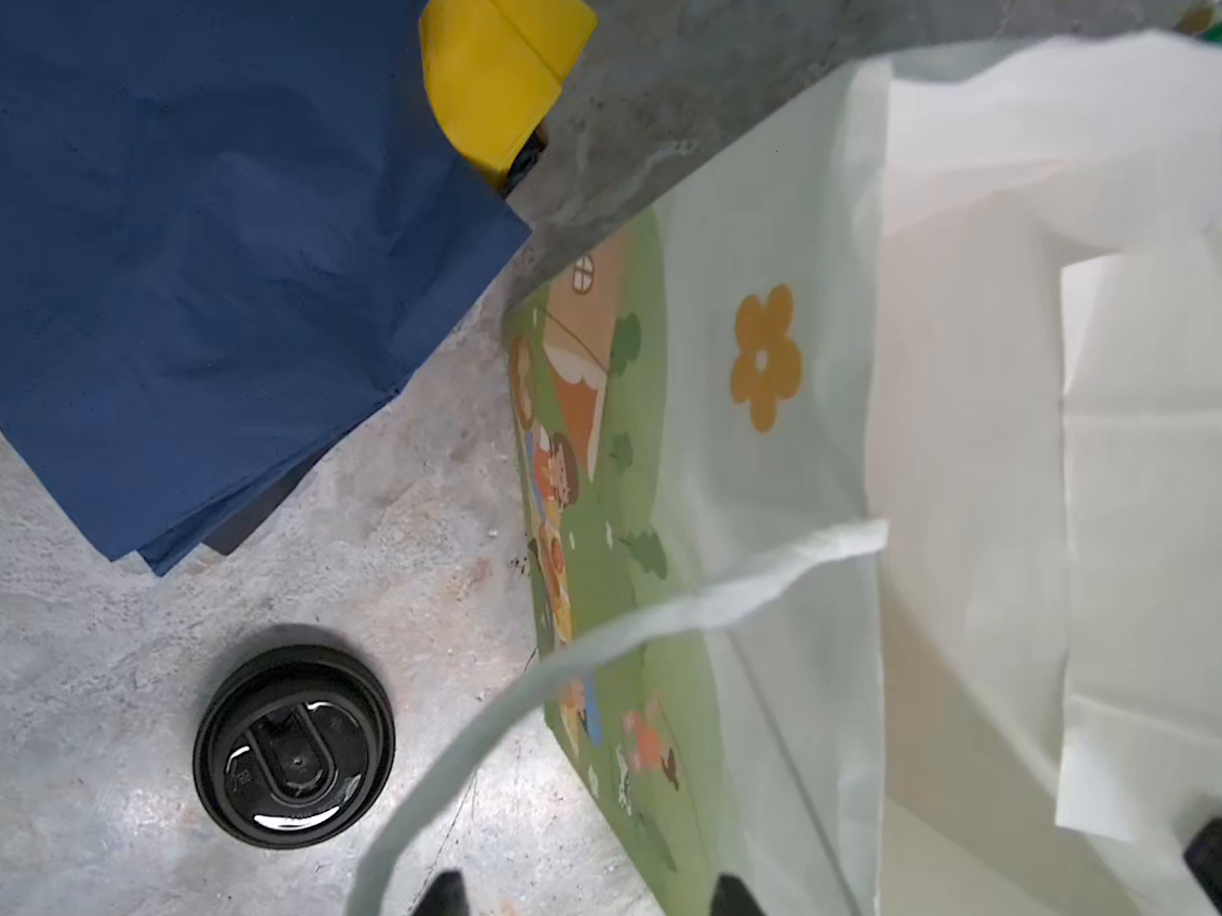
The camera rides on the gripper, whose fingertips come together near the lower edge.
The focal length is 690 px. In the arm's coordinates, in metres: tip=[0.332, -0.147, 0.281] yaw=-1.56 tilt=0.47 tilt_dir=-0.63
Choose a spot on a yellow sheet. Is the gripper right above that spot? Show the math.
Yellow sheet: pixel (509, 27)
Spot straight below the gripper: (422, 571)
Offset right in the picture ≈ 0.033 m
Offset up in the picture ≈ 0.216 m
Picture right, in the arm's axes = (cos(yaw), sin(yaw)) = (cos(-1.56), sin(-1.56)) = (0.011, -1.000)
Picture up, in the arm's axes = (-sin(yaw), cos(yaw)) = (1.000, 0.011)
Move = offset right × picture right + offset up × picture up = 0.033 × (0.011, -1.000) + 0.216 × (1.000, 0.011) = (0.216, -0.031) m
Goal = tip + move = (0.332, -0.147) + (0.216, -0.031) = (0.548, -0.178) m
Distance to move = √(0.216² + (-0.031)²) = 0.218 m
Lined up (within 0.02 m)? 0.218 ≥ 0.02, so no
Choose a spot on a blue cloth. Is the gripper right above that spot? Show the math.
Blue cloth: pixel (94, 111)
Spot straight below the gripper: (422, 571)
Offset right in the picture ≈ -0.114 m
Offset up in the picture ≈ 0.171 m
Picture right, in the arm's axes = (cos(yaw), sin(yaw)) = (cos(-1.56), sin(-1.56)) = (0.011, -1.000)
Picture up, in the arm's axes = (-sin(yaw), cos(yaw)) = (1.000, 0.011)
Move = offset right × picture right + offset up × picture up = -0.114 × (0.011, -1.000) + 0.171 × (1.000, 0.011) = (0.170, 0.116) m
Goal = tip + move = (0.332, -0.147) + (0.170, 0.116) = (0.502, -0.031) m
Distance to move = √(0.170² + 0.116²) = 0.206 m
Lined up (within 0.02 m)? 0.206 ≥ 0.02, so no
